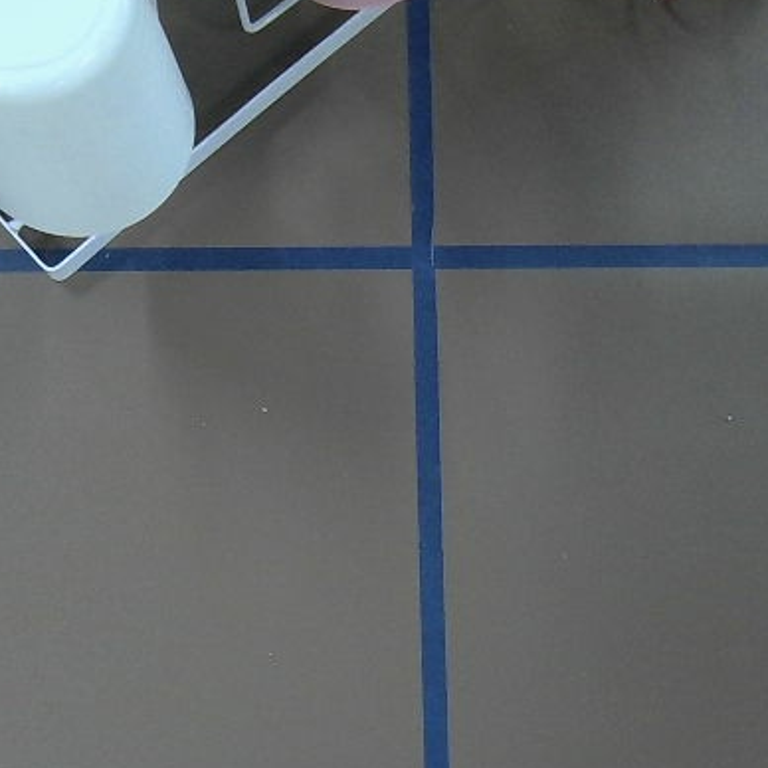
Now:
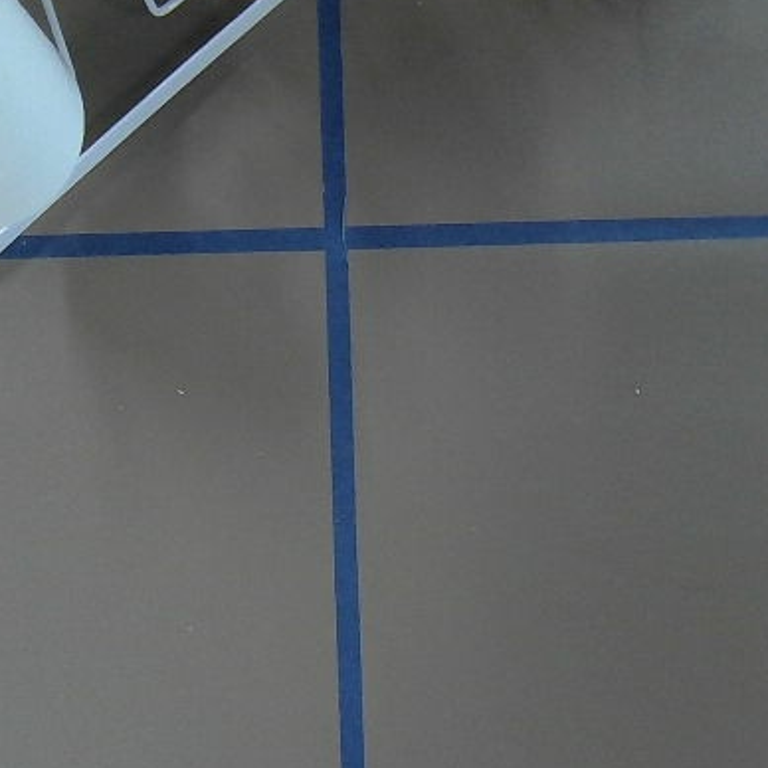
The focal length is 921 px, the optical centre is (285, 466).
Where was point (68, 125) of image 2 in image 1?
[181, 131]
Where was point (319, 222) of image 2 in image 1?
[407, 241]
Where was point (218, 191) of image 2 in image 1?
[305, 207]
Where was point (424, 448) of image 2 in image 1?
[512, 472]
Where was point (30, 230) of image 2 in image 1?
[114, 243]
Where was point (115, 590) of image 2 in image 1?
[192, 613]
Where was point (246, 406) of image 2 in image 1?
[330, 426]
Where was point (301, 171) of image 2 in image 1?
[389, 189]
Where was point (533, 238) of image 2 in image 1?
[623, 262]
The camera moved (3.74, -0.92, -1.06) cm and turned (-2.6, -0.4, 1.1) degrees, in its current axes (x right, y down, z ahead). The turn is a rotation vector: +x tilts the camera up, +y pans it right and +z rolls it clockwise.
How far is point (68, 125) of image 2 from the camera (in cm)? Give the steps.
Same point in image 1: (181, 131)
Lens distortion: small
Corrected for the turn = (181, 131) rotated by (2.6, 0.4, -1.1) degrees = (179, 85)
Parallax in x = 179 − 68 = 111 px
Pixels from centre = 179 − 285 = -106 px
Depth = (focal length × move right − pixels from centre × move ahead) ÷ parallax = (921 × 3.74 − (-106) × (-1.06)) ÷ 111 = (3444.54 − 112.36) ÷ 111 = 3332.18 ÷ 111 = 30.0 cm
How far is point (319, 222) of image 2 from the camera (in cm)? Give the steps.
Same point in image 1: (407, 241)
Lens distortion: small
Corrected for the turn = (407, 241) rotated by (2.6, 0.4, -1.1) degrees = (410, 194)
Parallax in x = 410 − 319 = 91 px
Pixels from centre = 410 − 285 = 125 px
Depth = (focal length × move right − pixels from centre × move ahead) ÷ parallax = (921 × 3.74 − 125 × (-1.06)) ÷ 91 = (3444.54 − (-132.5)) ÷ 91 = 3577.04 ÷ 91 = 39.3 cm
